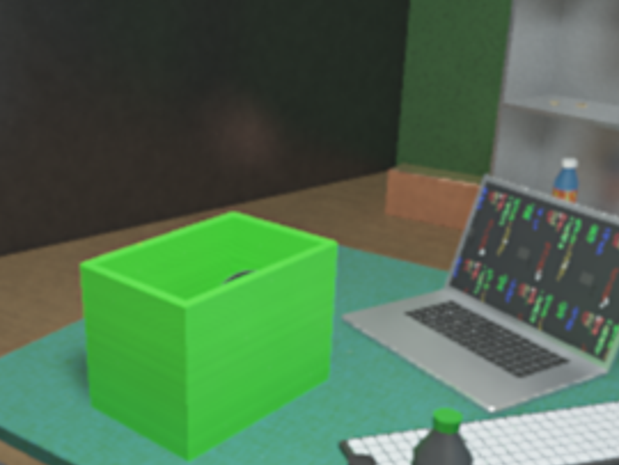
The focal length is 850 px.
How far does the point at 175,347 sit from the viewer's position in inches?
40.14

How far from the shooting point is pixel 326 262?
47.44 inches

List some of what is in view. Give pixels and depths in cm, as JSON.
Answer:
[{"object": "keyboard", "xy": [533, 447], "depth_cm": 111.1}, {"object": "laptop", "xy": [523, 301], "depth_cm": 146.7}]

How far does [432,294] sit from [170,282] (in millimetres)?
551

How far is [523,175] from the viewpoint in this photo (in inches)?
89.02

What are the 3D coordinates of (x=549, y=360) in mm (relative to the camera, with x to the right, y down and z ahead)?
(367, 200, 1354)

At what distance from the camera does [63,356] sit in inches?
51.70

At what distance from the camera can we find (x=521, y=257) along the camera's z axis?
4.870 ft

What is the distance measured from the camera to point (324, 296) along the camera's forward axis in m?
1.222

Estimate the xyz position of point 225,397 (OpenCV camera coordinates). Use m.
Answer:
(-0.109, 0.215, 1.092)

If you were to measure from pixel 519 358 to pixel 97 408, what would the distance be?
25.70 inches

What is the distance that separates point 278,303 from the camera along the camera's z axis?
1.136 m

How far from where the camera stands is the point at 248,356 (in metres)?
1.111
